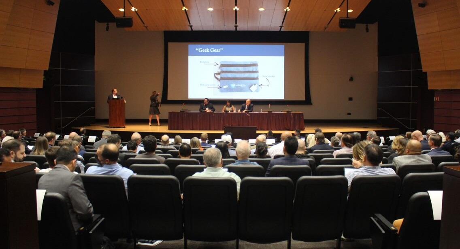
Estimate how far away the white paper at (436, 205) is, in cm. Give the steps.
Endpoints: (435, 190), (435, 220)
Actual size ≈ 16.2 cm
Size in pixels = 220 − 190 = 30 px
Focal length ≈ 360 px
Depth = focal length × actual size ÷ size in pixels = 360 × 16.2 ÷ 30 = 194.4 cm
